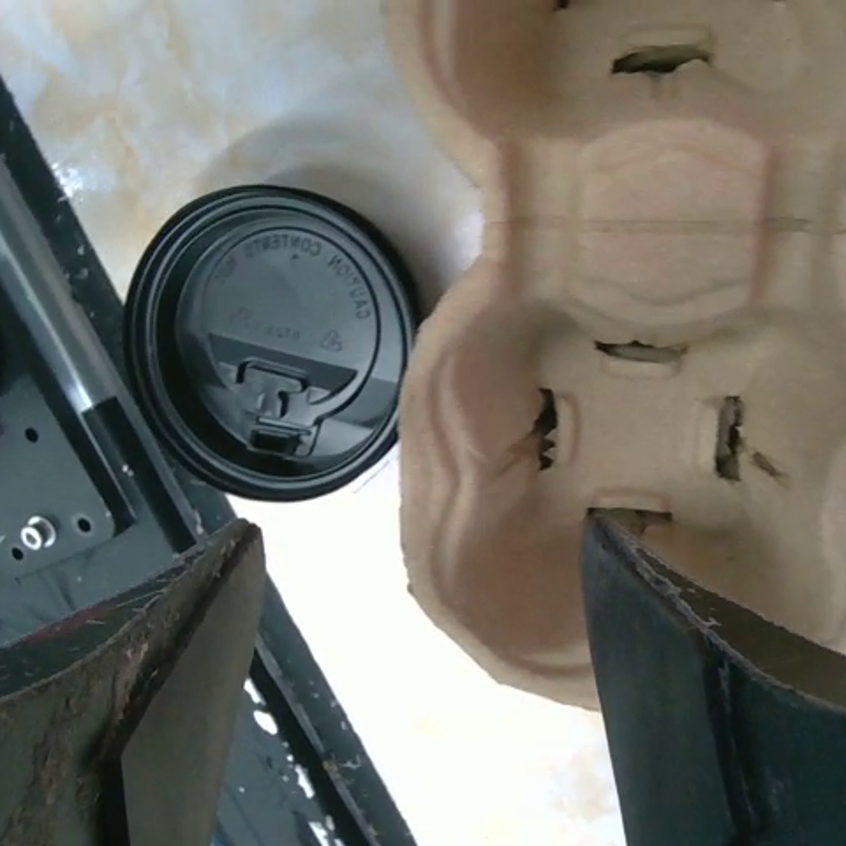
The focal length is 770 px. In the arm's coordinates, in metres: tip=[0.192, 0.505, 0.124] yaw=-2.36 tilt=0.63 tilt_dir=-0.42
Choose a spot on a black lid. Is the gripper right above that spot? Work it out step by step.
Black lid: pixel (272, 312)
Spot straight below the gripper: (445, 497)
Error right in the picture ≈ -0.070 m
Error up in the picture ≈ 0.029 m
Picture right, in the arm's axes = (cos(yaw), sin(yaw)) = (cos(-2.36), sin(-2.36)) = (-0.710, -0.704)
Picture up, in the arm's axes = (-sin(yaw), cos(yaw)) = (0.704, -0.710)
Move = error right × picture right + error up × picture up = -0.070 × (-0.710, -0.704) + 0.029 × (0.704, -0.710) = (0.070, 0.029) m
New position = tip + move = (0.192, 0.505) + (0.070, 0.029) = (0.262, 0.534) m
Distance to move = √(0.070² + 0.029²) = 0.076 m
Lined up (within 0.02 m)? 0.076 ≥ 0.02, so no
